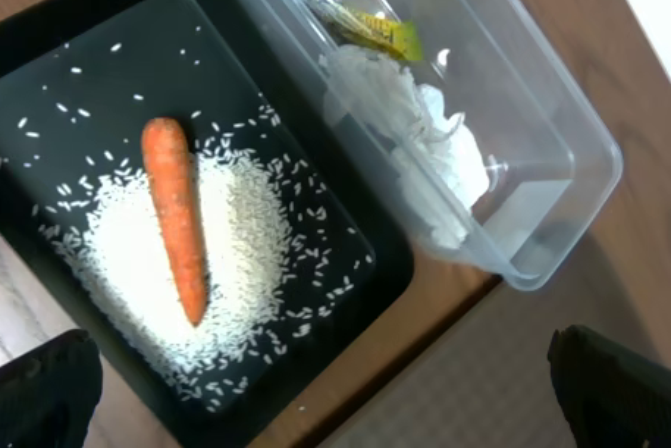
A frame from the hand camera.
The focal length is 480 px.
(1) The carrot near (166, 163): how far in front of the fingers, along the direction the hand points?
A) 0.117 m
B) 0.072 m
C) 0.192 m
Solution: C
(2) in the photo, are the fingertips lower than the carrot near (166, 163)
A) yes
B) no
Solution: A
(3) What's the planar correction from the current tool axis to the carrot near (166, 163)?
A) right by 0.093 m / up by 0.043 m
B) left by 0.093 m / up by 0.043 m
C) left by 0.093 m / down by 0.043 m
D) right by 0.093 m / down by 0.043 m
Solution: C
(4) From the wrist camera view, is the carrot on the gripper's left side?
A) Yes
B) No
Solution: A
